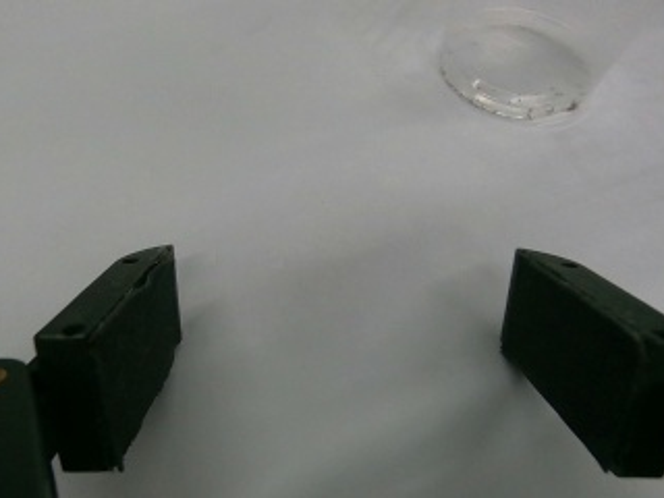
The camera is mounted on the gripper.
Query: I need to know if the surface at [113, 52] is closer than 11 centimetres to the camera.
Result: Nope
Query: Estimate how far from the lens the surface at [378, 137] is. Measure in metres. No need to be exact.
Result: Depth: 0.14 metres.
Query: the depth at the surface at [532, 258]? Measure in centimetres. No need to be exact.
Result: About 9 centimetres from the camera.
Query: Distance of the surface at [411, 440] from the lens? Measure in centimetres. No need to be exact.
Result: Approximately 9 centimetres.
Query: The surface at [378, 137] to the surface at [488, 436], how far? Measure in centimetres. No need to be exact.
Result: I get 8 centimetres.
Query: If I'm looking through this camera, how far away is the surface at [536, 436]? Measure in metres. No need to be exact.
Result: Its depth is about 0.10 metres.
